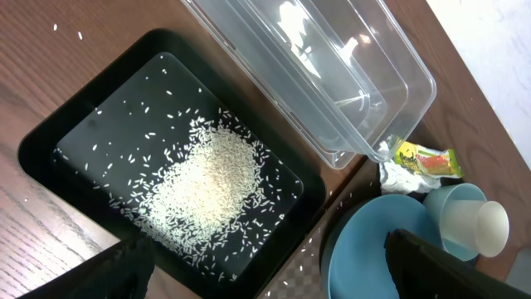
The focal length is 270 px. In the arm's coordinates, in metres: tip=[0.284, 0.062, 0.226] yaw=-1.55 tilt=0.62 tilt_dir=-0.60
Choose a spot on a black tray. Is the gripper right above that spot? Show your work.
Black tray: at (75, 129)
Spot straight below the gripper: (188, 184)
Offset right in the picture: about -0.113 m
Offset up in the picture: about 0.059 m
Picture right, in the arm's axes = (cos(yaw), sin(yaw)) = (cos(-1.55), sin(-1.55)) = (0.021, -1.000)
Picture up, in the arm's axes = (-sin(yaw), cos(yaw)) = (1.000, 0.021)
Move = offset right * picture right + offset up * picture up = -0.113 * (0.021, -1.000) + 0.059 * (1.000, 0.021) = (0.057, 0.114) m
Target = tip + move = (0.284, 0.062) + (0.057, 0.114) = (0.341, 0.176) m
Distance to move = sqrt(0.057^2 + 0.114^2) = 0.127 m
Lined up (within 0.02 m)? 0.127 >= 0.02, so no
